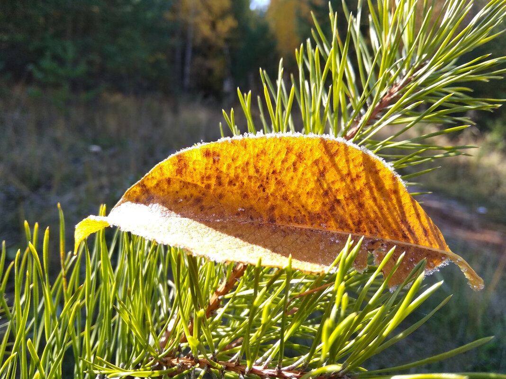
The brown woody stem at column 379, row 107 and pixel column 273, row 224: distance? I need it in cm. 5.4 centimeters
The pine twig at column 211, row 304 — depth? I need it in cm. 10.4 centimeters
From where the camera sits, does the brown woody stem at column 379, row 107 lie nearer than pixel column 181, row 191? No
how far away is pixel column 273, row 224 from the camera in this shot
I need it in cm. 7.6 centimeters
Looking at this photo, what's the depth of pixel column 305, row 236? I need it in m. 0.075 meters
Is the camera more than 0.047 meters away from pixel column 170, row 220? Yes
